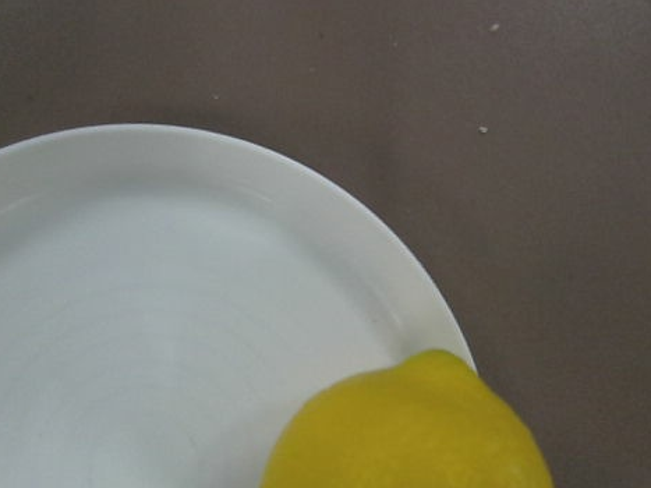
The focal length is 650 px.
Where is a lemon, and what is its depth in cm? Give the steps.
Pixel: (403, 459)
Edge pixels: (271, 453), (540, 453)
Span in pixels = 540 − 271 = 269 px
Real span ≈ 6.1 cm
Depth = focal length × real span / span in pixels = 650 × 6.1 / 269 = 14.7 cm
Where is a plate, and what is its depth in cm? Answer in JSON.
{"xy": [127, 297], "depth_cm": 18.2}
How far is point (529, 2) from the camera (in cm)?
20.3
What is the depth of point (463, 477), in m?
0.13
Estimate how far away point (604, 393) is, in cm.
19.0
